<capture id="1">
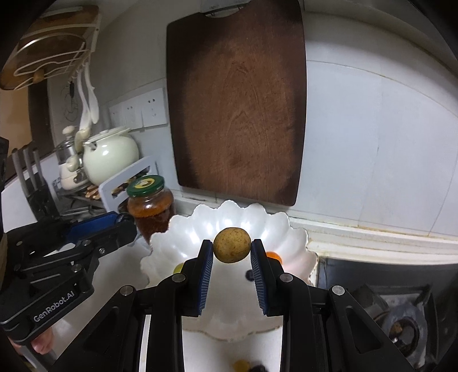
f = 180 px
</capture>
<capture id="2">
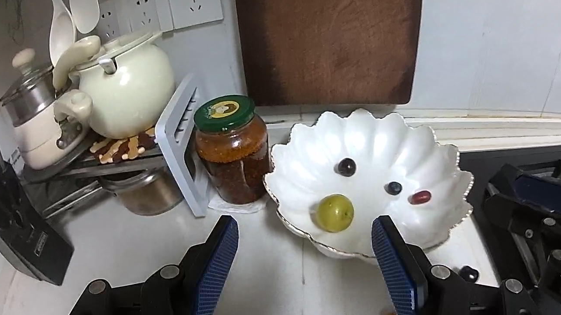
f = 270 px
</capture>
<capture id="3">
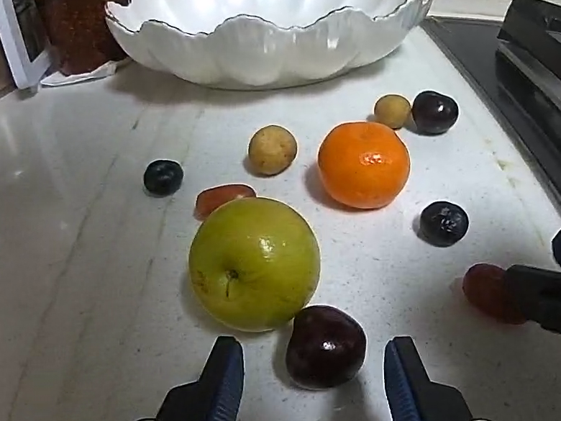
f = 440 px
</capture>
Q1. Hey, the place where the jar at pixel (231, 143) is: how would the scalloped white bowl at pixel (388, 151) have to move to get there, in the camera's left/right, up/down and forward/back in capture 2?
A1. Left: 0.23m / up: 0.01m / back: 0.12m.

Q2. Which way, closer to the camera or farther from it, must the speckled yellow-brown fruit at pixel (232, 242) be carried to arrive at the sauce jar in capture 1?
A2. Farther.

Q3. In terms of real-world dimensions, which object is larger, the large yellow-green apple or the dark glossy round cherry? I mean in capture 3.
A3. The large yellow-green apple.

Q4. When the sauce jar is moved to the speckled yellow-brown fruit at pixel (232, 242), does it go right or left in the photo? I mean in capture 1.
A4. Right.

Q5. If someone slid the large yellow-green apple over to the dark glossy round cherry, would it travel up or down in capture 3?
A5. Down.

